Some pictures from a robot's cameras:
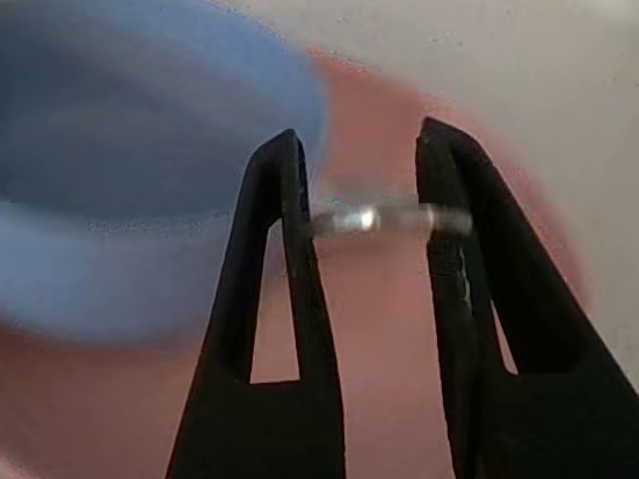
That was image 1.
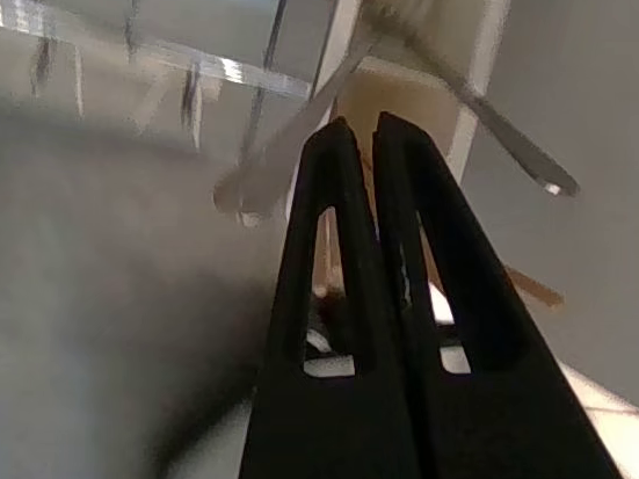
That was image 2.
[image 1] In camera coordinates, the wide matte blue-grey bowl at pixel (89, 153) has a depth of 8.9 inches.
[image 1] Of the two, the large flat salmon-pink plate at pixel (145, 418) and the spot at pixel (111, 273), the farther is the large flat salmon-pink plate at pixel (145, 418).
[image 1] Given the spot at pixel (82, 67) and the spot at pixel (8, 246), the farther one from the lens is the spot at pixel (82, 67).
